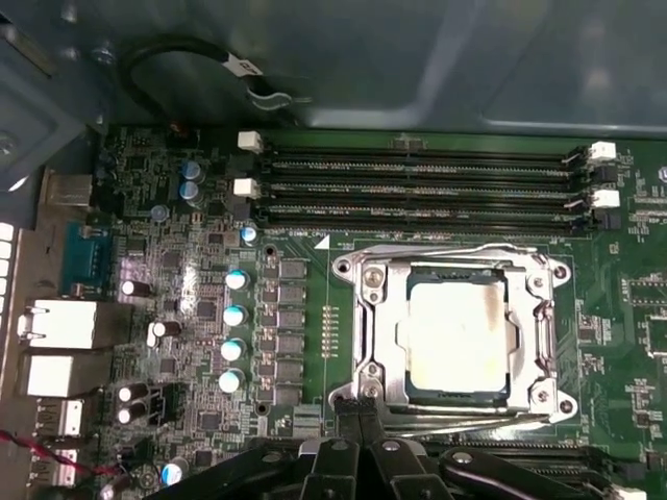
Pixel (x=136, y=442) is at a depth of 16.5 centimetres.
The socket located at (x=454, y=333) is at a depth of 16.7 centimetres.
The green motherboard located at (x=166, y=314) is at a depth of 17.6 centimetres.
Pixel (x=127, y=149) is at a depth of 18.7 centimetres.
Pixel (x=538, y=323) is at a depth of 17.0 centimetres.
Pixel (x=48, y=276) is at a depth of 15.8 centimetres.
